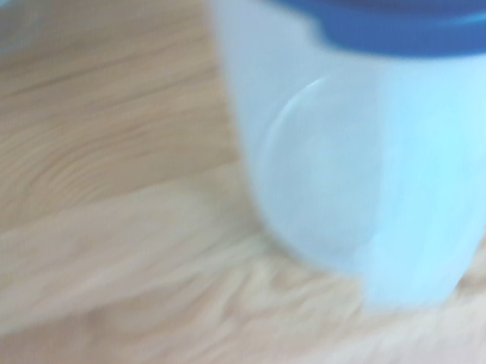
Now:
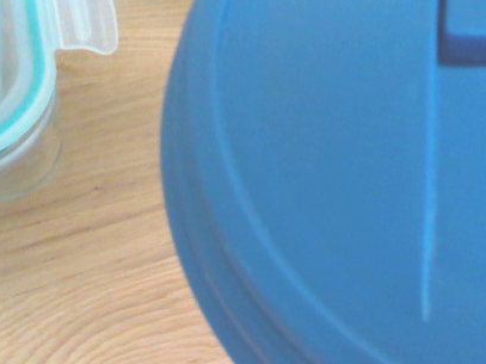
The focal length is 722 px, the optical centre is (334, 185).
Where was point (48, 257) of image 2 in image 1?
[32, 101]
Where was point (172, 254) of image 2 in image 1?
[142, 94]
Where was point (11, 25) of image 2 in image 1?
out of view
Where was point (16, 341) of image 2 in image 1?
[7, 168]
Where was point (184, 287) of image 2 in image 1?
[152, 122]
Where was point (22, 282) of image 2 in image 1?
[10, 121]
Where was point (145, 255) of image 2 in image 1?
[117, 98]
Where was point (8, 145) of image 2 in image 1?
out of view
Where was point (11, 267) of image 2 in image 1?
out of view
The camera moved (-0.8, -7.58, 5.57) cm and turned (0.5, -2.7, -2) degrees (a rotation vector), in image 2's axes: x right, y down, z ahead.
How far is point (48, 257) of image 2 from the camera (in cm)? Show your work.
In image 1: (32, 101)
Lens distortion: small
Without the rotation = (32, 101) rotated by (-0.5, 2.7, 2) degrees = (74, 99)
Shift in y = 99 - 257 = -158 px
Pixels from centre = 99 - 185 = -86 px
Depth = (focal length · move down - pixels from centre · move ahead) / shift = (722 · (-7.58) - (-86) · 5.57) / (-158) = (-5472.76 - (-479.02)) / (-158) = -4993.74 / (-158) = 31.6 cm
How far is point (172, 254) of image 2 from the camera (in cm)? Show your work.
In image 1: (142, 94)
Lens distortion: small
Without the rotation = (142, 94) rotated by (-0.5, 2.7, 2) degrees = (181, 95)
Shift in y = 95 - 254 = -159 px
Pixels from centre = 95 - 185 = -90 px
Depth = (focal length · move down - pixels from centre · move ahead) / shift = (722 · (-7.58) - (-90) · 5.57) / (-159) = (-5472.76 - (-501.3)) / (-159) = -4971.46 / (-159) = 31.3 cm
